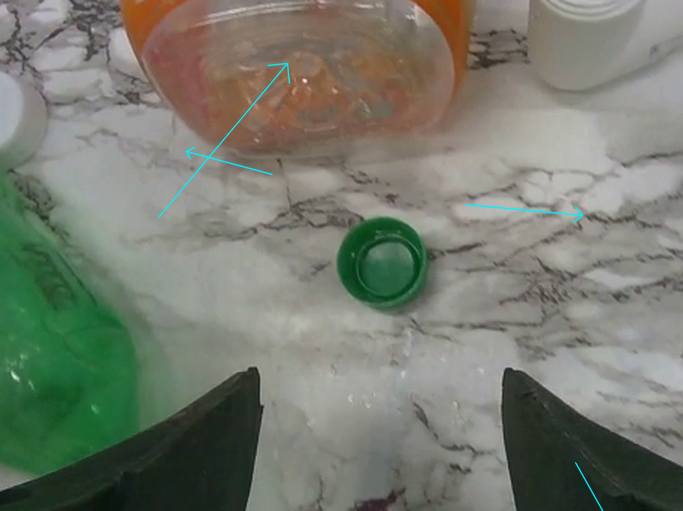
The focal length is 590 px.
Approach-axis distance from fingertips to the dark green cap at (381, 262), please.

about 6.1 cm

